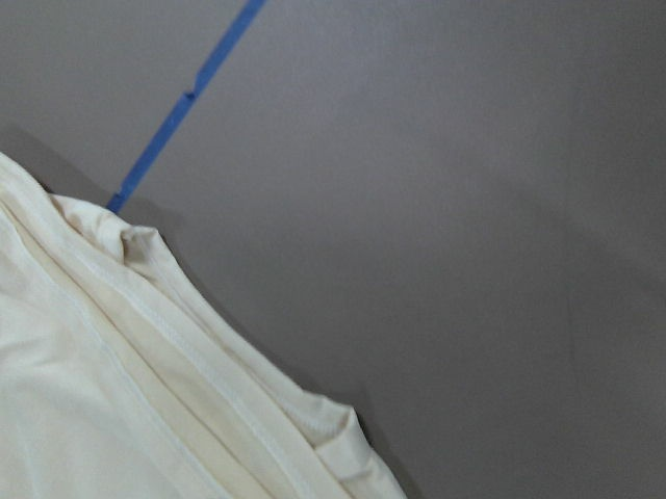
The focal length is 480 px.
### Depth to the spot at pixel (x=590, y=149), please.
0.204 metres.

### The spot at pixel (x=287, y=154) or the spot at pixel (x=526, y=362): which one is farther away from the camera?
The spot at pixel (x=287, y=154).

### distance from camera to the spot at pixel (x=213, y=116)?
0.267 metres.

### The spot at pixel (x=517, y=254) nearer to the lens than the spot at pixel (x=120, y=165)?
Yes.

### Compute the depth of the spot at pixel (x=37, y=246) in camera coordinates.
0.303 metres.

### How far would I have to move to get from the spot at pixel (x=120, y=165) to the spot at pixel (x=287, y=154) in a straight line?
0.111 metres.

